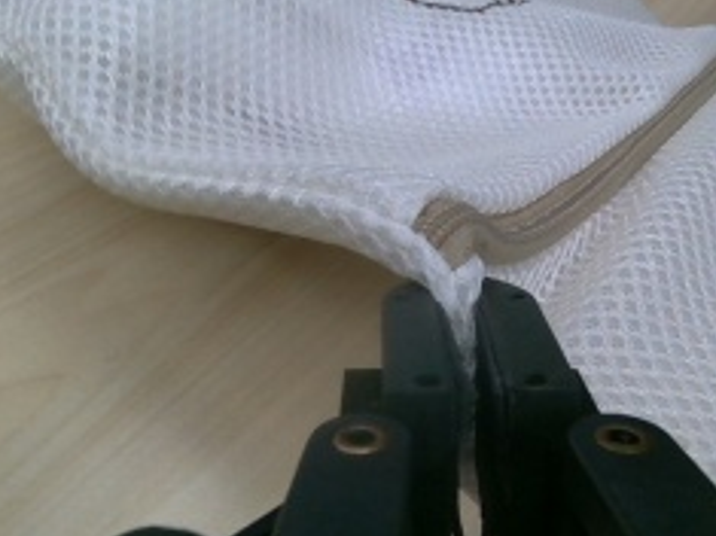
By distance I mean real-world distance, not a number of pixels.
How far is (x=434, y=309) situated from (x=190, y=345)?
122mm

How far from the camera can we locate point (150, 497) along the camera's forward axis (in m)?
0.177

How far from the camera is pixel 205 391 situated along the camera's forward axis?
7.69 inches

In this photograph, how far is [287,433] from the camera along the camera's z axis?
7.55 inches

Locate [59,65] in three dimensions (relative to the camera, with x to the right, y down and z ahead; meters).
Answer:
(-0.074, -0.050, 0.170)

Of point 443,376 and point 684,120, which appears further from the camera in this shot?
point 684,120

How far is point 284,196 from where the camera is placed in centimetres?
13.1

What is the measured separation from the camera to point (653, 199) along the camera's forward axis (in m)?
0.193

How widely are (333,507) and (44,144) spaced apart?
0.702 ft

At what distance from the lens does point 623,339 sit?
15.9 cm

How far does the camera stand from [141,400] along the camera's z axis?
0.191m

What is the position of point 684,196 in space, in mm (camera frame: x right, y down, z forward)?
(97, -21, 193)

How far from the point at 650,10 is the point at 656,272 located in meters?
0.229

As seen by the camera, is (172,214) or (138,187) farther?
(172,214)

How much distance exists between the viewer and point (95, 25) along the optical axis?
174 mm

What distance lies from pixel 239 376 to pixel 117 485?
0.146 feet

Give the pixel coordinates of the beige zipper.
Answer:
(595, 181)

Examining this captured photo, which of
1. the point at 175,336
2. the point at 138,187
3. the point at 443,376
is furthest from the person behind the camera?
the point at 175,336
